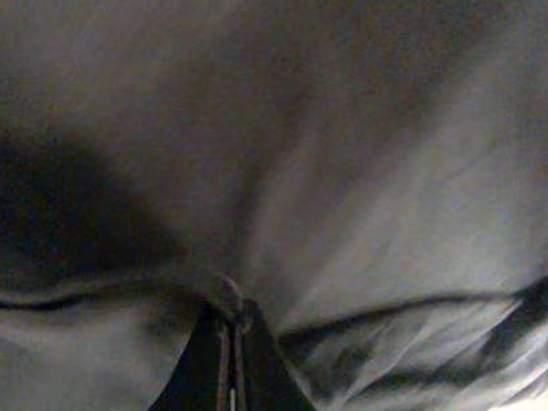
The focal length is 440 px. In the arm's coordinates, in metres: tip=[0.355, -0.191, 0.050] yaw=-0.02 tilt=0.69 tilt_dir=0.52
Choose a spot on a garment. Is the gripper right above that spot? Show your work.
Garment: pixel (156, 121)
Going straight down, the gripper lands at: (120, 246)
Offset right in the picture: about 0.013 m
Offset up in the picture: about 0.042 m
Picture right, in the arm's axes = (cos(yaw), sin(yaw)) = (cos(-0.02), sin(-0.02)) = (1.000, -0.020)
Picture up, in the arm's axes = (-sin(yaw), cos(yaw)) = (0.020, 1.000)
Move = offset right * picture right + offset up * picture up = 0.013 * (1.000, -0.020) + 0.042 * (0.020, 1.000) = (0.014, 0.042) m
New position = tip + move = (0.355, -0.191) + (0.014, 0.042) = (0.369, -0.149) m
Distance to move = sqrt(0.014^2 + 0.042^2) = 0.044 m
Lined up (within 0.02 m)? 0.044 >= 0.02, so no
